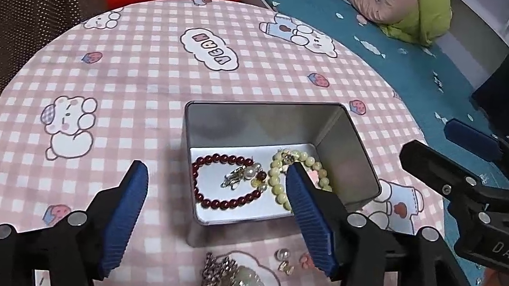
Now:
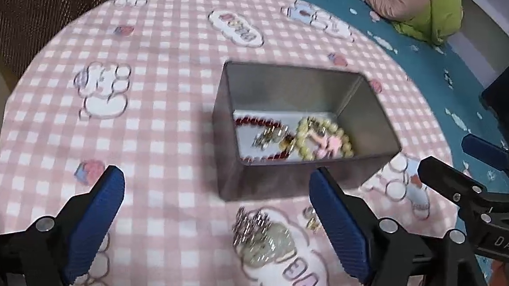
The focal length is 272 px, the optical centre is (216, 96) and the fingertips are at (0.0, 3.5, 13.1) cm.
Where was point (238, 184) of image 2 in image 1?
[204, 230]
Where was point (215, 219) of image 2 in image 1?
[183, 265]
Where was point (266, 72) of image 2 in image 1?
[233, 110]
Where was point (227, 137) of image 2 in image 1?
[190, 181]
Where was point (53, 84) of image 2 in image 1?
[21, 121]
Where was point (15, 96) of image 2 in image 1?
out of view
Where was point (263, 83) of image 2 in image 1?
[231, 120]
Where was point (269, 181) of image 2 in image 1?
[237, 226]
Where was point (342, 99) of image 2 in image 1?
[320, 130]
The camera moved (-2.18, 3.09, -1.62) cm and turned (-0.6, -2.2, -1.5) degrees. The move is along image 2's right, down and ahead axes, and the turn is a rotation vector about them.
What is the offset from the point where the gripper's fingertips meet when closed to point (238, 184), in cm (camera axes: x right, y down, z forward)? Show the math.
In image 1: (204, 230)
Lens distortion: too large to triangulate
Estimated depth ≈ 18.2 cm
Right of the camera ≈ 1.5 cm
Down from the camera ≈ 6.1 cm
From the fingertips = (right, down, depth) − fingertips = (1.5, 6.1, 18.2) − (0.0, 3.5, 13.1) = (1.5, 2.6, 5.1) cm
Between the fingers? no
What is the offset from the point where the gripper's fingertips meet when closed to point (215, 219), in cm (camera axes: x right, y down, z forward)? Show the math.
In image 1: (183, 265)
Lens distortion: too large to triangulate
Estimated depth ≈ 19.6 cm
Right of the camera ≈ -0.1 cm
Down from the camera ≈ 9.5 cm
From the fingertips = (right, down, depth) − fingertips = (-0.1, 9.5, 19.6) − (0.0, 3.5, 13.1) = (-0.1, 6.0, 6.5) cm
Between the fingers? no
